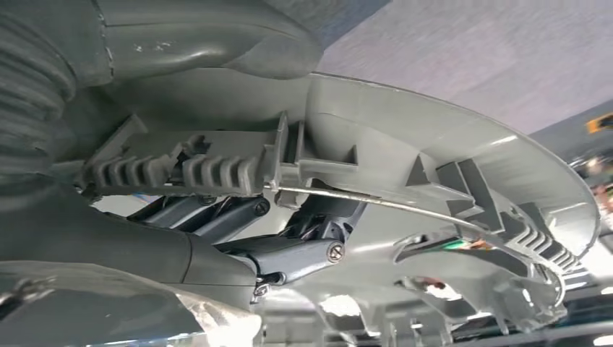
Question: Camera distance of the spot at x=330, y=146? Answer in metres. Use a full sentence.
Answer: The spot at x=330, y=146 is at a depth of 0.118 m.

